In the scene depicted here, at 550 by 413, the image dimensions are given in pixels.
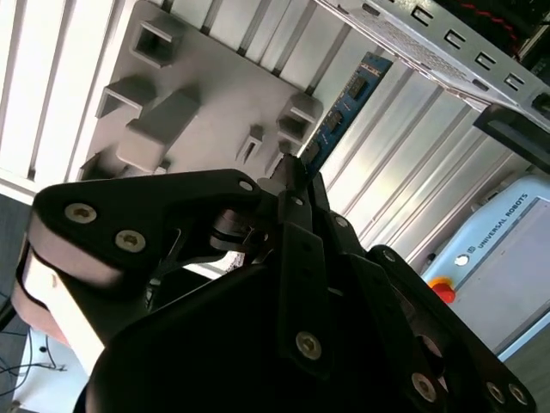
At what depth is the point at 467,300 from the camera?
459mm

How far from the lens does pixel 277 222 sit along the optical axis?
0.370 feet

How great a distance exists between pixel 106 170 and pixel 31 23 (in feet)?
0.512

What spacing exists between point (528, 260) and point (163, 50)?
1.616 ft

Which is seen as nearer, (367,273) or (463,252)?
(367,273)

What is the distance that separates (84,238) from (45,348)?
1.968m

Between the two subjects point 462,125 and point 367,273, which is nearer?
point 367,273

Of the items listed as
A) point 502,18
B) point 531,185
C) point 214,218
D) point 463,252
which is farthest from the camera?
point 463,252

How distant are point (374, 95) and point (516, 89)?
17.6 centimetres

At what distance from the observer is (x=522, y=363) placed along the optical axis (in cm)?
195.6

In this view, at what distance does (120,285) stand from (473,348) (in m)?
0.093

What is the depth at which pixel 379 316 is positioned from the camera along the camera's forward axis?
8.2 centimetres

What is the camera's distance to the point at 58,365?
161.6cm

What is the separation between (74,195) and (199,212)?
3.4 cm

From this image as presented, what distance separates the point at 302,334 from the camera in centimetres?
6.8

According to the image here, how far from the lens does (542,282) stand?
451 mm

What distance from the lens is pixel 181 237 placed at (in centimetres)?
10.0

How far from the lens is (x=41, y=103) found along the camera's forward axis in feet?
1.180

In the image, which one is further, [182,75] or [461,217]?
[461,217]

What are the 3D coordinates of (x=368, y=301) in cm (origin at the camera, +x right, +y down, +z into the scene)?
(2.4, 2.5, 8.6)

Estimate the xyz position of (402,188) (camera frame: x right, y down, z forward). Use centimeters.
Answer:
(15.6, -1.8, 41.1)

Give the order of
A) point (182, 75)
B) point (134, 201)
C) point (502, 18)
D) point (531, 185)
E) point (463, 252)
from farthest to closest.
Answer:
point (463, 252), point (531, 185), point (182, 75), point (502, 18), point (134, 201)

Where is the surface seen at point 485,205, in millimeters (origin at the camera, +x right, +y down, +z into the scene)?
(241, 2, 385)
